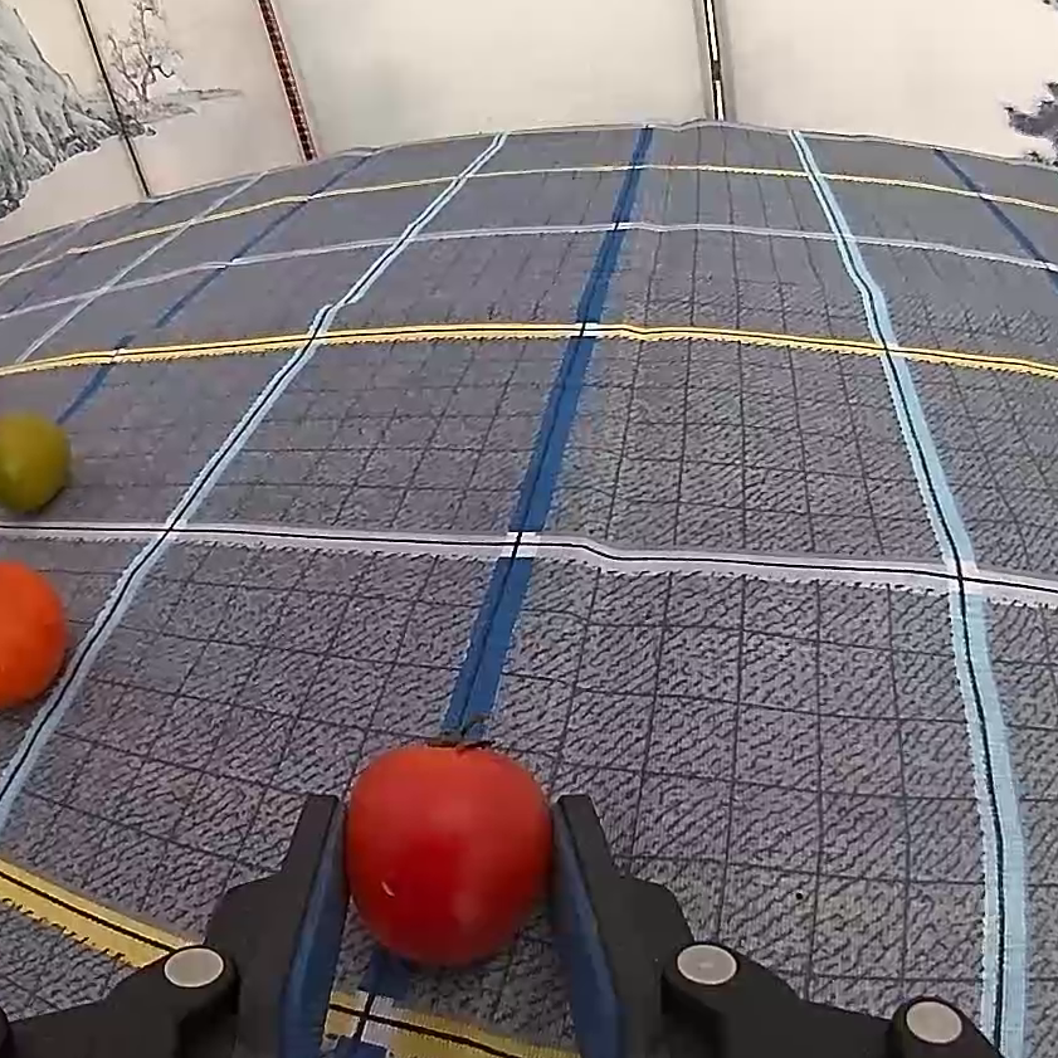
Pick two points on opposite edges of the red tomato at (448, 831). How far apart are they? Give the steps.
Physical size ≈ 3.3 cm
Endpoints: (448, 744), (448, 968)
Apparent size = 968 - 744 = 224 px
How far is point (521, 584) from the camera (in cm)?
17.2
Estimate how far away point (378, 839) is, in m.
0.106
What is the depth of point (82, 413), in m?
0.290
